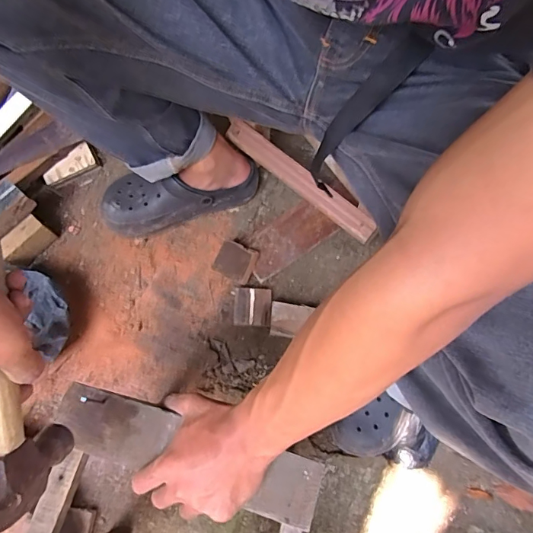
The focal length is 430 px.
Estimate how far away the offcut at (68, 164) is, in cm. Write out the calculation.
Endpoints: (42, 177), (96, 153)
Real span ≈ 11.0 cm
Span in pixels = √((96 - 42)² + (177 - 153)²) = 59 px
Distance from the camera = focal length · real span / span in pixels = 430 · 11.0 / 59 = 80.2 cm
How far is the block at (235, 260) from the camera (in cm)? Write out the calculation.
Endpoints: (217, 254), (253, 270)
Real span ≈ 6.6 cm
Span in pixels = √((253 - 217)² + (270 - 254)²) = 39 px
Distance from the camera = focal length · real span / span in pixels = 430 · 6.6 / 39 = 72.8 cm
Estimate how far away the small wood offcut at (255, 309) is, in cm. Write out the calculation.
Endpoints: (252, 287), (252, 326)
Real span ≈ 6.5 cm
Span in pixels = 326 - 287 = 39 px
Distance from the camera = focal length · real span / span in pixels = 430 · 6.5 / 39 = 71.7 cm
